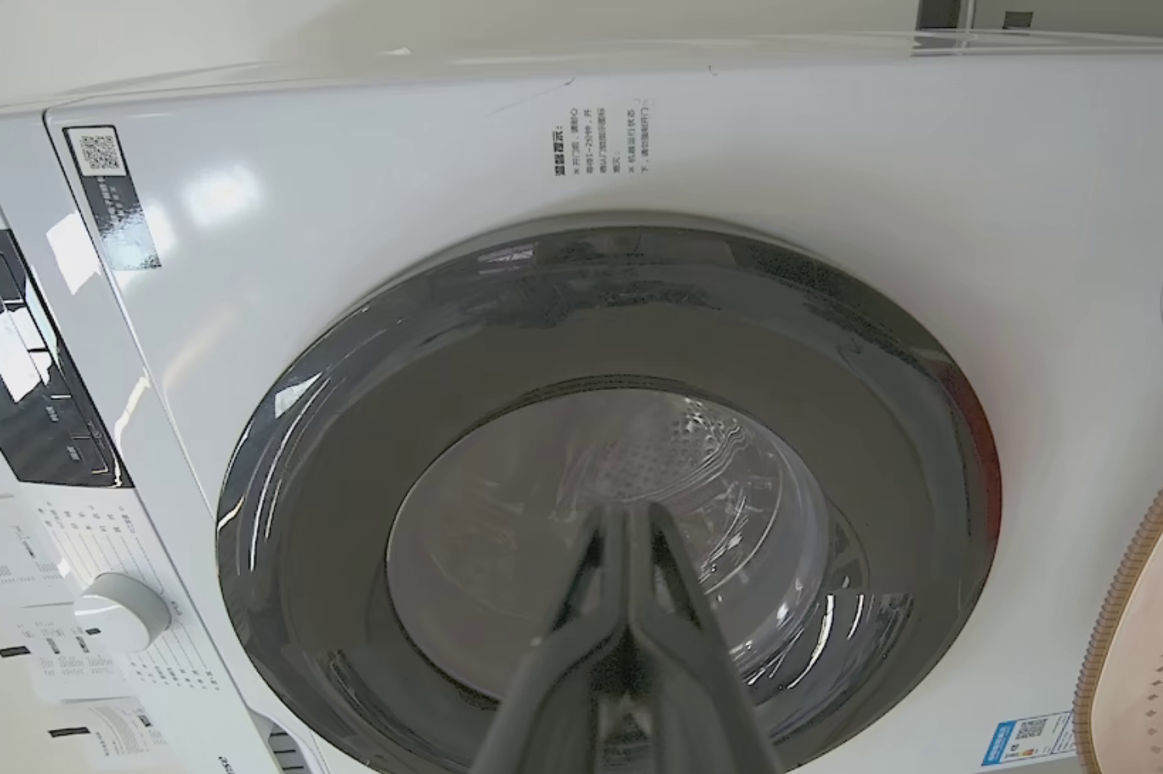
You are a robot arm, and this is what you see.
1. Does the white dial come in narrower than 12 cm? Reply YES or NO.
YES
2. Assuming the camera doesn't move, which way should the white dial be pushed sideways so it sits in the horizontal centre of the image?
right
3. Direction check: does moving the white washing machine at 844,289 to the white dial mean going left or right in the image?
left
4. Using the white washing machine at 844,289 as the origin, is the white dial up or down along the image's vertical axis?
down
